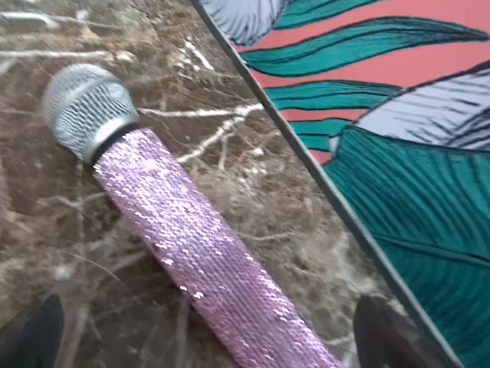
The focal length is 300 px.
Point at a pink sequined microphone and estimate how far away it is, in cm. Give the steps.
Pixel: (197, 239)
Opposite edges: (167, 273), (228, 225)
Size in the image = √((228 − 167)² + (273 − 225)²) = 78 px
True size ≈ 3.5 cm
Distance = focal length × true size / size in the image = 300 × 3.5 / 78 = 13.5 cm
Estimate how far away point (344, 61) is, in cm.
28.7
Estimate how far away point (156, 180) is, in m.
0.148
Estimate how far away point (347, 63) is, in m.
0.285
